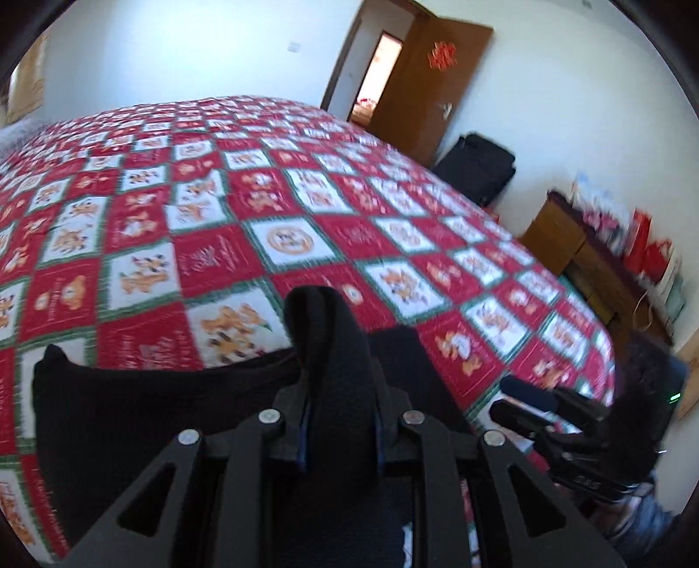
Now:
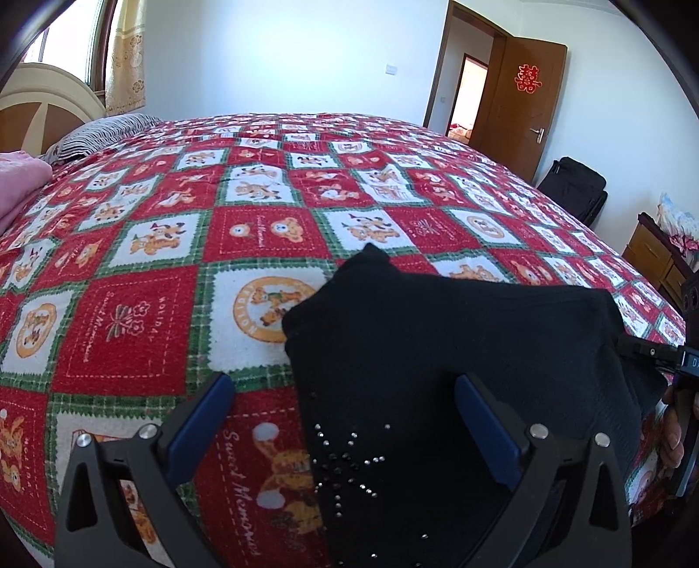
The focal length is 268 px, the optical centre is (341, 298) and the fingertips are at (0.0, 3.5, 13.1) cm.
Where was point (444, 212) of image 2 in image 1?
[243, 229]
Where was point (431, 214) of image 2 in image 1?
[224, 236]
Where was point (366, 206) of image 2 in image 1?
[156, 240]
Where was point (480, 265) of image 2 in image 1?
[246, 303]
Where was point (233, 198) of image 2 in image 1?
[48, 257]
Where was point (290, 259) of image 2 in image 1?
[64, 332]
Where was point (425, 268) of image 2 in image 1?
[174, 320]
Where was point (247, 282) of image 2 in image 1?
[35, 362]
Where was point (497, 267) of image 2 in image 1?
[271, 301]
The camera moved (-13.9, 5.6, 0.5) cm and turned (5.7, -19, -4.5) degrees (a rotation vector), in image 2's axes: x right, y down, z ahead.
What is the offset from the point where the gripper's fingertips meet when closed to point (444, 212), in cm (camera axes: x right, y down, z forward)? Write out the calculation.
Same point in image 1: (243, 229)
Lens distortion: too large to triangulate
Depth by eye ≈ 31.3 cm
Right of the camera ≈ 13.2 cm
Down from the camera ≈ -11.0 cm
Offset = (right, down, depth) − fingertips = (13.2, -11.0, 31.3) − (0.0, 3.5, 13.1) = (13.2, -14.5, 18.2) cm
If I closed now, would that point be between the fingertips? no
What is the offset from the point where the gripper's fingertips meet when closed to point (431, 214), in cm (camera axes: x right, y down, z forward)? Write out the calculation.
Same point in image 1: (224, 236)
Lens distortion: too large to triangulate
Depth by eye ≈ 30.3 cm
Right of the camera ≈ 11.0 cm
Down from the camera ≈ -10.2 cm
Offset = (right, down, depth) − fingertips = (11.0, -10.2, 30.3) − (0.0, 3.5, 13.1) = (11.0, -13.7, 17.2) cm
If I closed now, would that point be between the fingertips? no
